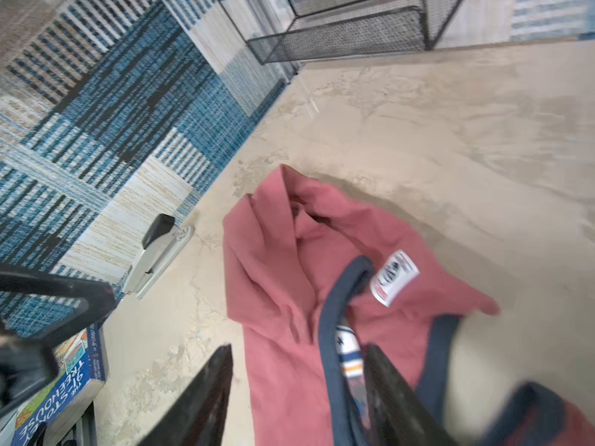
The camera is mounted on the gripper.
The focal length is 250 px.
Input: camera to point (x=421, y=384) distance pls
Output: Close to 19.3 centimeters.
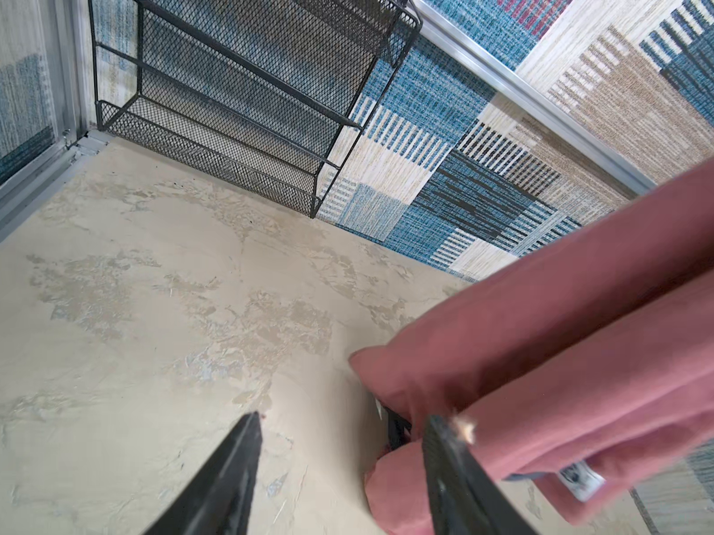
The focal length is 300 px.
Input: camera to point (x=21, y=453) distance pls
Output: Close to 24.8 centimeters.
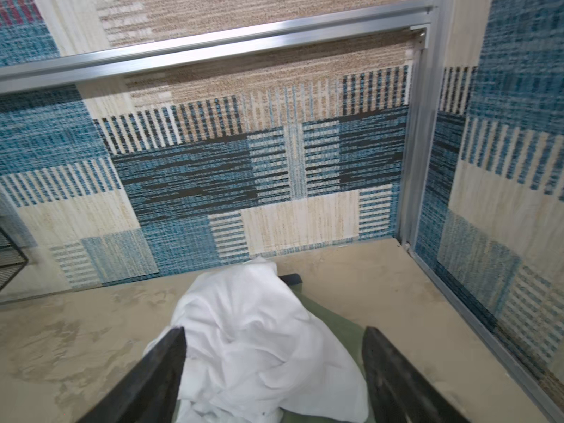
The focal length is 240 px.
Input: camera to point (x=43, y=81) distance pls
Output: Close to 32.5 centimeters.
